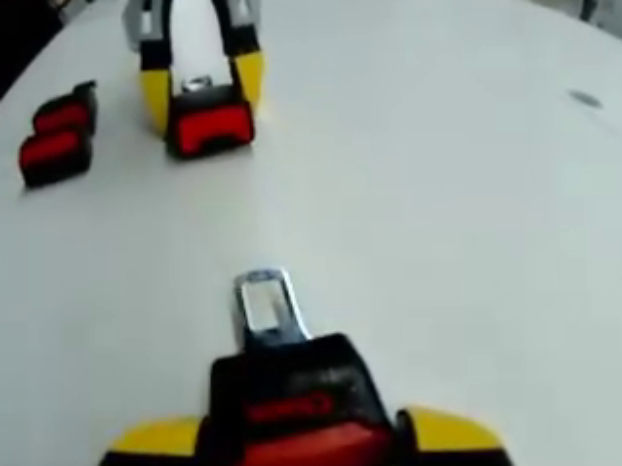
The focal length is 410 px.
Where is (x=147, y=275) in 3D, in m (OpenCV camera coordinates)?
(-0.074, 0.020, 0.176)

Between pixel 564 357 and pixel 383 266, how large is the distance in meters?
0.09

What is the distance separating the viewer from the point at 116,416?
0.12 m

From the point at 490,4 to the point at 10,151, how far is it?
2.990 feet

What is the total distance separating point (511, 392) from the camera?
0.13 metres

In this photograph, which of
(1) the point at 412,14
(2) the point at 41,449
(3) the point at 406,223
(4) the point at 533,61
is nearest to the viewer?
(2) the point at 41,449

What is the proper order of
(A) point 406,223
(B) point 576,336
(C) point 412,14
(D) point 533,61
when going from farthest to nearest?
(C) point 412,14
(D) point 533,61
(A) point 406,223
(B) point 576,336

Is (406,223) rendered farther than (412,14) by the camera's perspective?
No

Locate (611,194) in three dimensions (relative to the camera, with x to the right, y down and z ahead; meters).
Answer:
(0.203, -0.026, 0.223)

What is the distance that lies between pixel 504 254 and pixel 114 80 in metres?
0.40

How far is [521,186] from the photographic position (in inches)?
8.93

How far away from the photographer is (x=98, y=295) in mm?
166

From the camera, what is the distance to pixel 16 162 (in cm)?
26.3

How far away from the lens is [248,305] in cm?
15.0

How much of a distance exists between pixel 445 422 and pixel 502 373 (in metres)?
0.06

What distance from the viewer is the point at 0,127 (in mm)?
322

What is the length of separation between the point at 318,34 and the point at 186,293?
0.42 m

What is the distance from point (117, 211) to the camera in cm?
21.1

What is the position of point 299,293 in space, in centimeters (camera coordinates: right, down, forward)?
(-0.5, 2.5, 16.8)

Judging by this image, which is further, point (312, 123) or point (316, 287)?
point (312, 123)

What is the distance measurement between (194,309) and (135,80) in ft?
1.03

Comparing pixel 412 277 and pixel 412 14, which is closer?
pixel 412 277

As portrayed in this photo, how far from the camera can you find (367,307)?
16.3 centimetres
